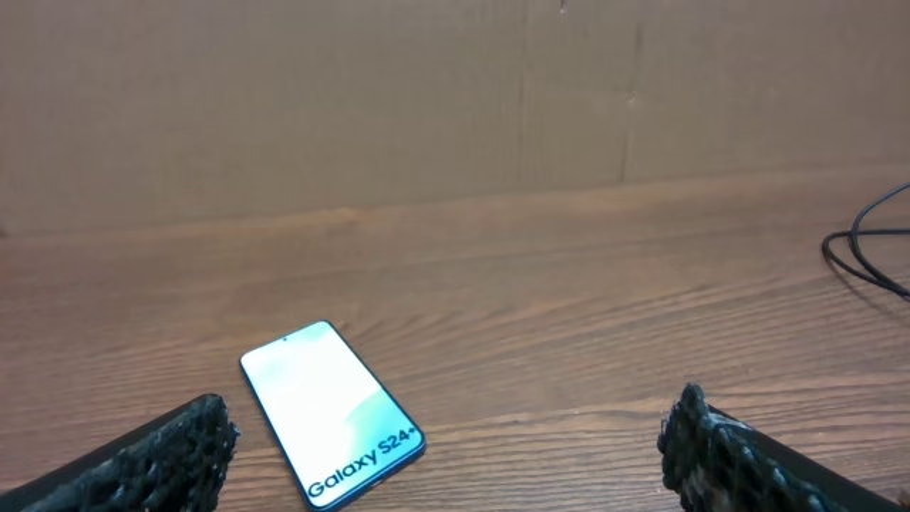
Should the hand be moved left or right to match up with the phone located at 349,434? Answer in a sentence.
To bring the tool in line with the phone located at 349,434, nudge it left.
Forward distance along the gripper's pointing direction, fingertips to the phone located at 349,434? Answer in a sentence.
The approach-axis offset between the TCP and the phone located at 349,434 is 0.14 meters.
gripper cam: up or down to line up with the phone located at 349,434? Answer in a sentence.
Aiming the end effector at the phone located at 349,434 requires, in the camera image, a move down.
